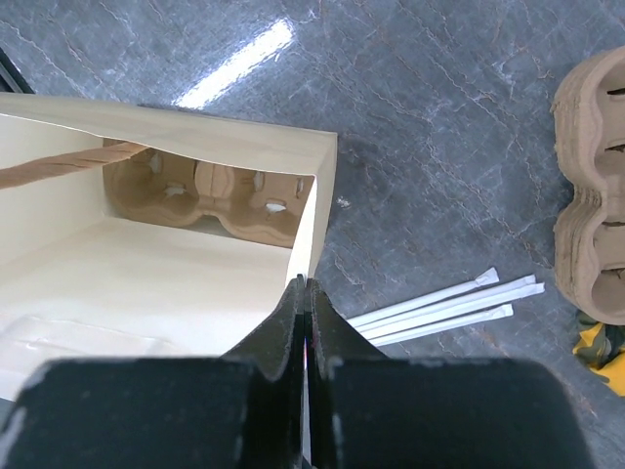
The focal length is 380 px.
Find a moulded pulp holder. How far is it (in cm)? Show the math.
Pixel: (589, 105)
Endpoints: (588, 60), (588, 313)
Size in pixels = 313 - 60 = 253 px
Physical size ≈ 19.8 cm
Distance from the camera = focal length × physical size / size in pixels = 380 × 19.8 / 253 = 29.7 cm
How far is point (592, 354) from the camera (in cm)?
38.2
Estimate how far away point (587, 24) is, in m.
0.32
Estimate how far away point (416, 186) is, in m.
0.38
